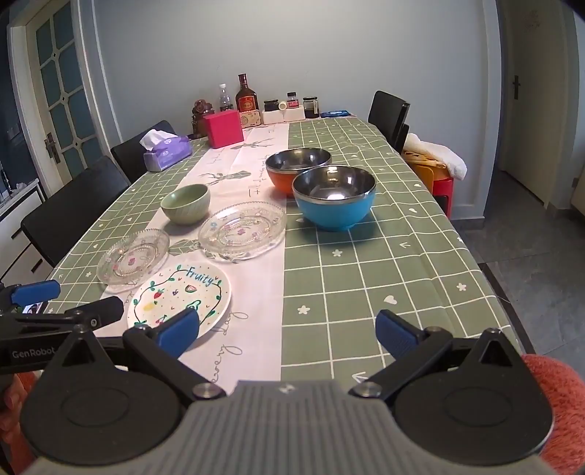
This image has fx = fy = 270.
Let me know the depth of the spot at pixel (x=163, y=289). From the viewpoint of this photo, the spot at pixel (x=163, y=289) is 35.4 cm away.
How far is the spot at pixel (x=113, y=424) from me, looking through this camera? The z-distance from the camera to the spot at pixel (x=113, y=424) is 3.8 cm.
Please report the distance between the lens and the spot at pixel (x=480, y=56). Measured from the camera, the spot at pixel (x=480, y=56) is 90.3 cm away.
